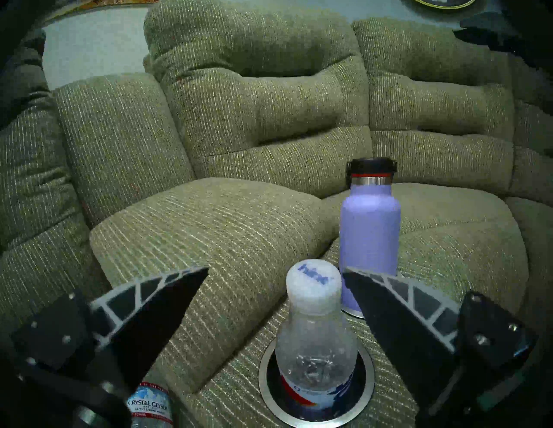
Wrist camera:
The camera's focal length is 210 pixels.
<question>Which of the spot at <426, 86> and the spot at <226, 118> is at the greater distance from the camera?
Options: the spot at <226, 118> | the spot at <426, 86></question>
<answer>the spot at <426, 86></answer>
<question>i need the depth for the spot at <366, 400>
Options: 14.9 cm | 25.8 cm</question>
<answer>14.9 cm</answer>
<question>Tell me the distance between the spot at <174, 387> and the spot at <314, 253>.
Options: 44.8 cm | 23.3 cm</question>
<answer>23.3 cm</answer>
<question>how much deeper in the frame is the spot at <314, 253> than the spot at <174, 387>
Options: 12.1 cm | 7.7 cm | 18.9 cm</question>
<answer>12.1 cm</answer>
